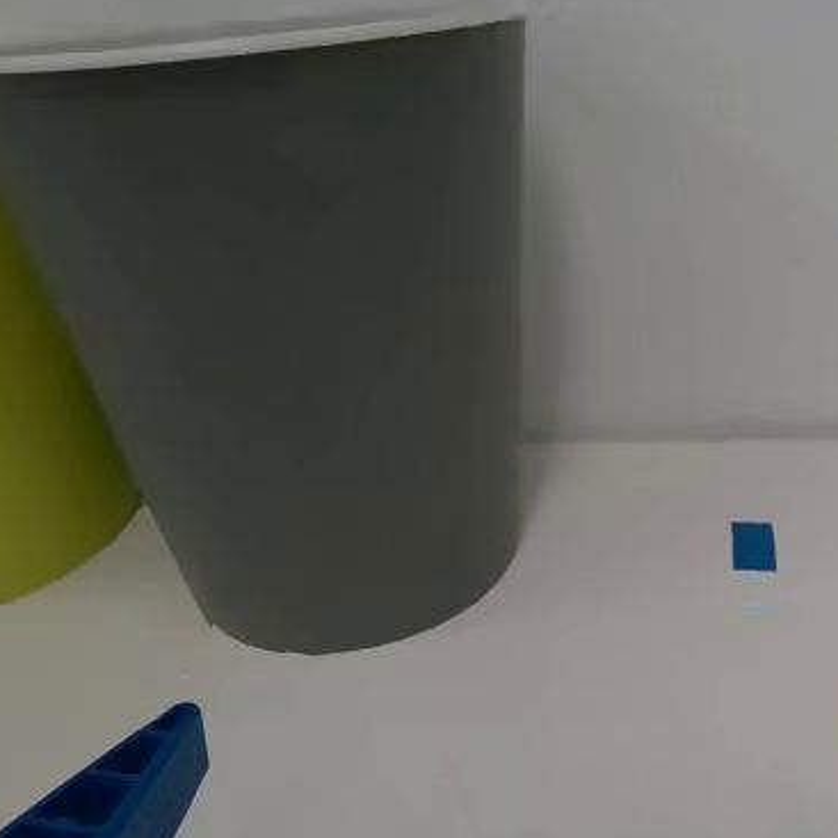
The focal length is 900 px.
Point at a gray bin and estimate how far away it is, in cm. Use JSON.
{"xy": [311, 345], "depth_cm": 29.4}
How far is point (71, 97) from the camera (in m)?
0.240
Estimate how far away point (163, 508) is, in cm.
35.0
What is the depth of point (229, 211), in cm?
26.2
